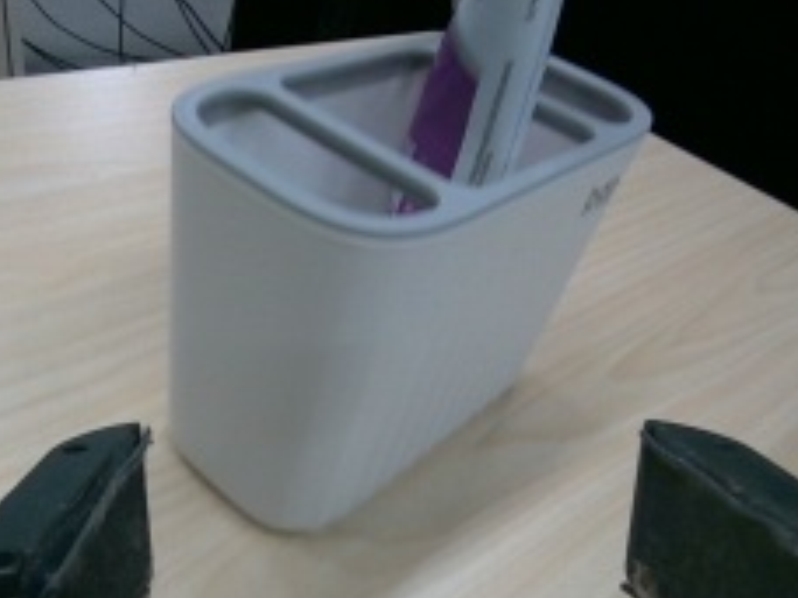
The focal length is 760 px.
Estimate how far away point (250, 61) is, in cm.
51.9
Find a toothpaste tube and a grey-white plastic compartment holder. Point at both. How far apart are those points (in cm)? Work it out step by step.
Toothpaste tube: at (474, 110), depth ≈ 21.4 cm
Grey-white plastic compartment holder: at (362, 312), depth ≈ 17.8 cm
Gap across the image ≈ 7.1 cm
Depth gap = 21.4 - 17.8 = 3.6 cm
Distance = √(gap across the image² + depth gap²) = √(7.1² + 3.6²) = 8.0 cm
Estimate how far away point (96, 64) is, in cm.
195.7
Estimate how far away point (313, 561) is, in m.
0.231
